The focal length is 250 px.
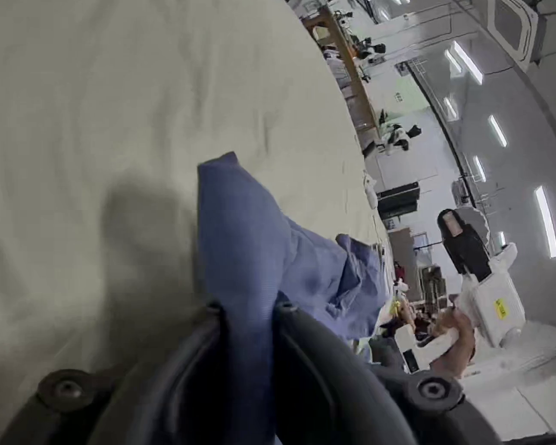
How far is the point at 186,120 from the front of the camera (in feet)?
0.43

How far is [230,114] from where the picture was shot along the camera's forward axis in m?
0.18

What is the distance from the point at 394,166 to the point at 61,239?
535.4cm

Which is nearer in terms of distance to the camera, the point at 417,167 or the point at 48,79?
the point at 48,79

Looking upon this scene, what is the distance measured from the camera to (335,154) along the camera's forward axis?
1.746ft

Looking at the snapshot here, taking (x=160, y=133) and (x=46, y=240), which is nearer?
(x=46, y=240)

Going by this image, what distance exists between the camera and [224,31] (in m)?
0.19

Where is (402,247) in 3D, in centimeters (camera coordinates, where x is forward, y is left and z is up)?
(357.2, -194.9, -43.7)

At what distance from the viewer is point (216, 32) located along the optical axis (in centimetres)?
17.4

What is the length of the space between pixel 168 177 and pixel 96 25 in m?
0.09

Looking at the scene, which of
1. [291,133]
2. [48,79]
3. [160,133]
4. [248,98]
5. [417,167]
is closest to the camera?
[48,79]

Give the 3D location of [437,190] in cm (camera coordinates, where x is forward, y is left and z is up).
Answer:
(680.6, -511.3, 81.6)

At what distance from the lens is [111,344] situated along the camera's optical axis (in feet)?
0.25

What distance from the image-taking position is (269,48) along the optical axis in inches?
11.70

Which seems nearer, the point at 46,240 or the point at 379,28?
the point at 46,240

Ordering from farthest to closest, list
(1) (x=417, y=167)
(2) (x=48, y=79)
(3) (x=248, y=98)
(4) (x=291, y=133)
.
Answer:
(1) (x=417, y=167) → (4) (x=291, y=133) → (3) (x=248, y=98) → (2) (x=48, y=79)

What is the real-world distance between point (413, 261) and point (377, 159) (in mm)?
2330

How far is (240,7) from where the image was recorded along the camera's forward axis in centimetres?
24.0

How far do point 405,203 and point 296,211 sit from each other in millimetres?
7378

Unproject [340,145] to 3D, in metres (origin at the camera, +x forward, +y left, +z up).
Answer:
(0.618, -0.170, 0.197)

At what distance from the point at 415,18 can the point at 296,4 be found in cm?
661.0

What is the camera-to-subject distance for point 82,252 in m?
0.07

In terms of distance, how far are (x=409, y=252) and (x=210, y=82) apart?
13.057 ft
